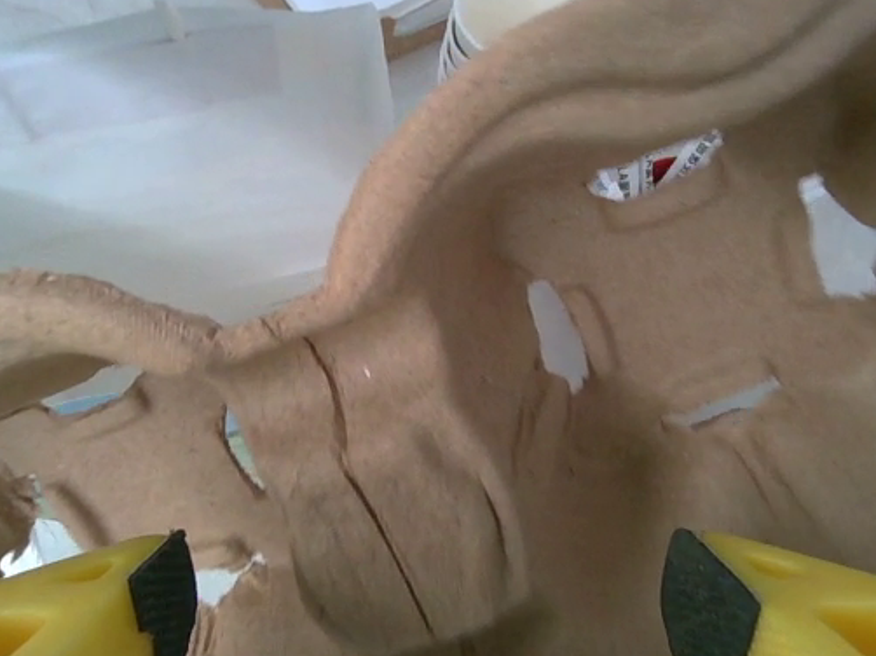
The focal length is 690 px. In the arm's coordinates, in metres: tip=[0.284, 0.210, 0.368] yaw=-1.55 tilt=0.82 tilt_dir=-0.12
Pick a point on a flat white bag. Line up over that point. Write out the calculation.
Flat white bag: pixel (130, 100)
Where the gripper would land: (428, 569)
Gap right in the picture ≈ -0.089 m
Gap up in the picture ≈ 0.158 m
Picture right, in the arm's axes = (cos(yaw), sin(yaw)) = (cos(-1.55), sin(-1.55)) = (0.021, -1.000)
Picture up, in the arm's axes = (-sin(yaw), cos(yaw)) = (1.000, 0.021)
Move = gap right × picture right + gap up × picture up = -0.089 × (0.021, -1.000) + 0.158 × (1.000, 0.021) = (0.156, 0.092) m
Target = tip + move = (0.284, 0.210) + (0.156, 0.092) = (0.440, 0.302) m
Length of the move = √(0.156² + 0.092²) = 0.181 m
Already lined up (within 0.02 m)? 0.181 ≥ 0.02, so no
